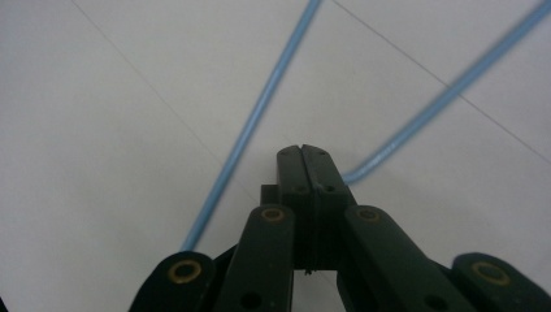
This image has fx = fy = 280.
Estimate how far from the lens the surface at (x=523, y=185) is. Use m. That's 0.107 m.
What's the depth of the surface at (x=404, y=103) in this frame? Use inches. Approximately 4.7 in.
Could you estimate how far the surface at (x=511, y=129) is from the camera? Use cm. The camera is 11.2 cm from the surface at (x=511, y=129).
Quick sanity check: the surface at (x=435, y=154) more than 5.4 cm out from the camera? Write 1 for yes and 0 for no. 1
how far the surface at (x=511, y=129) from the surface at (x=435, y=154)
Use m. Just about 0.031 m.
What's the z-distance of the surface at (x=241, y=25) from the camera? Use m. Around 0.137 m.
